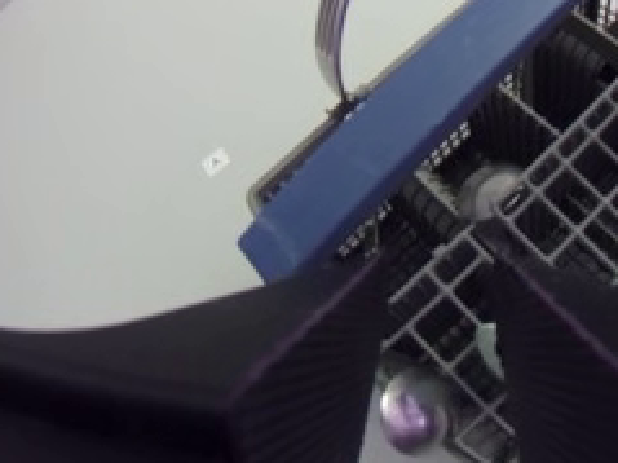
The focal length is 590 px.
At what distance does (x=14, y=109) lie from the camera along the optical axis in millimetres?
504

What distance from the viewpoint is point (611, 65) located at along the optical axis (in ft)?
0.732

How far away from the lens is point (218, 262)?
0.374 meters

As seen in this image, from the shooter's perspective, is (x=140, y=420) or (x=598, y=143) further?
(x=598, y=143)

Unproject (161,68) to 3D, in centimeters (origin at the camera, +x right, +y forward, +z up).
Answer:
(-12.1, 44.7, 12.4)

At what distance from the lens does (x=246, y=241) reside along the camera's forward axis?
0.130 meters

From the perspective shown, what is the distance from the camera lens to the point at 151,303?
384 mm

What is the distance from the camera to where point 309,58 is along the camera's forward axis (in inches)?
15.71

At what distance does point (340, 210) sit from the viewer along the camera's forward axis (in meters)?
0.120

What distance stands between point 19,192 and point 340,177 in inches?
16.94

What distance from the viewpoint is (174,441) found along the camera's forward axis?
0.046 meters

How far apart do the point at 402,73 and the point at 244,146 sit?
284 millimetres

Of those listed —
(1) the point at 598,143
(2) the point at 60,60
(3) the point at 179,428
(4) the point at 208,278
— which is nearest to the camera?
(3) the point at 179,428

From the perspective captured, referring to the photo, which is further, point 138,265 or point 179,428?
point 138,265

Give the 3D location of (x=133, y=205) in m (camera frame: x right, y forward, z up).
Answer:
(-0.128, 0.413, 0.014)

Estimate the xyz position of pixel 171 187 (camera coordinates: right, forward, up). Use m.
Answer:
(-0.097, 0.405, 0.028)

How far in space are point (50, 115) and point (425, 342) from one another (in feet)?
1.379

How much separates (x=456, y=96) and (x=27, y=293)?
414 mm

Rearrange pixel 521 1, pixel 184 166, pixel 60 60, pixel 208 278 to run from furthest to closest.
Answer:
1. pixel 60 60
2. pixel 184 166
3. pixel 208 278
4. pixel 521 1

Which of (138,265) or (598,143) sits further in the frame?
(138,265)

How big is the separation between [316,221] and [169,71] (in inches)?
14.24

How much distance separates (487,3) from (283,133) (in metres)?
0.279

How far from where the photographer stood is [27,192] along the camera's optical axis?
1.514ft
